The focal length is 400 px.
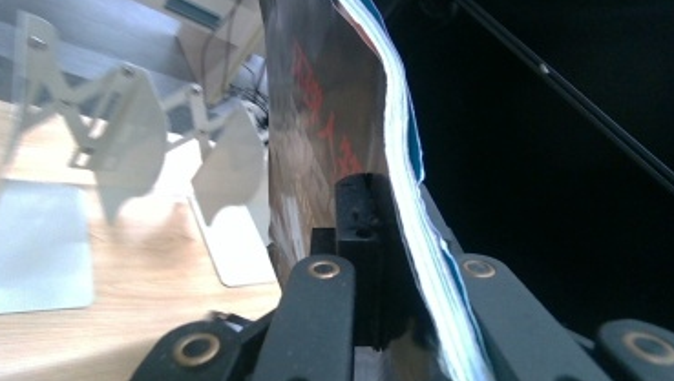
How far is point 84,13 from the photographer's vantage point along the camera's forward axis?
5.698 feet

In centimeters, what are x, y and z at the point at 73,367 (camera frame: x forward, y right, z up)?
(30.3, -20.2, -13.6)

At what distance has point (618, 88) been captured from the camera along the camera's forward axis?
1103mm

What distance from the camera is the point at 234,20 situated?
64.02 inches

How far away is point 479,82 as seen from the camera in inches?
55.52

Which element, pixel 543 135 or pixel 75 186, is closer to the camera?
pixel 75 186

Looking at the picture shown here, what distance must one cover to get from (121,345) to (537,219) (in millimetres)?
1226

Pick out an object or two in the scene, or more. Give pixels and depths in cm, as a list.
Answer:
- stand (119, 139): 37.5 cm

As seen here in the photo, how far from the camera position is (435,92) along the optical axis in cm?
153.6

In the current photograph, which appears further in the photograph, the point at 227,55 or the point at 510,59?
the point at 227,55

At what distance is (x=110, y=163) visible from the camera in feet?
1.263

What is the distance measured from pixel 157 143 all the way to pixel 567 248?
1.221 meters

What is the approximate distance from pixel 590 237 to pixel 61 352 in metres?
1.268

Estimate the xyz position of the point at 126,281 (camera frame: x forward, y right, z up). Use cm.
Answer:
(37.6, -20.0, -8.7)

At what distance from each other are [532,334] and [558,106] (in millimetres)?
1352

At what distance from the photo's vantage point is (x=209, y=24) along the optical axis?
1594 mm

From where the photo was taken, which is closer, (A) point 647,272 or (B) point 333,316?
(B) point 333,316

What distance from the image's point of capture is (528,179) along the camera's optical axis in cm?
127.5
